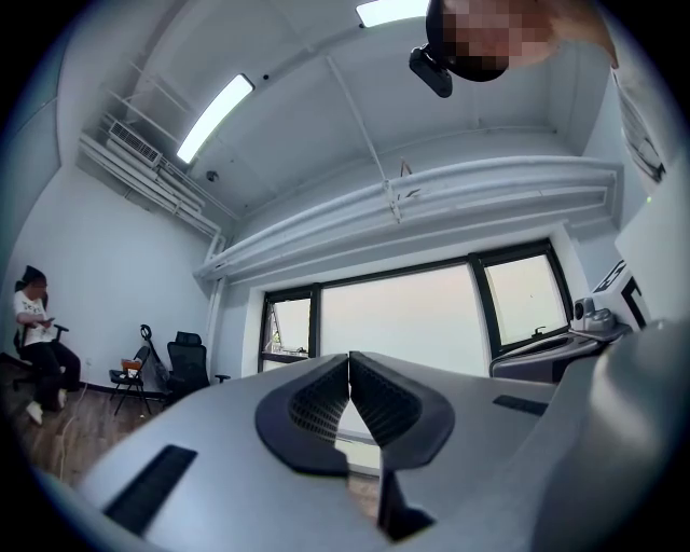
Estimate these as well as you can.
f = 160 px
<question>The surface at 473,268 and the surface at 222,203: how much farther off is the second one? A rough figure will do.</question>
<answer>101cm</answer>
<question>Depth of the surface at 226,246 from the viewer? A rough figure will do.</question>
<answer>244cm</answer>
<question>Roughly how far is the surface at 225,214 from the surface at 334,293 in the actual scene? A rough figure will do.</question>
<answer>247cm</answer>
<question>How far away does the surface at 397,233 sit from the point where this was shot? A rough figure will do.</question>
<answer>140cm</answer>
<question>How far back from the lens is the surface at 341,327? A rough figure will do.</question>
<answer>168cm</answer>
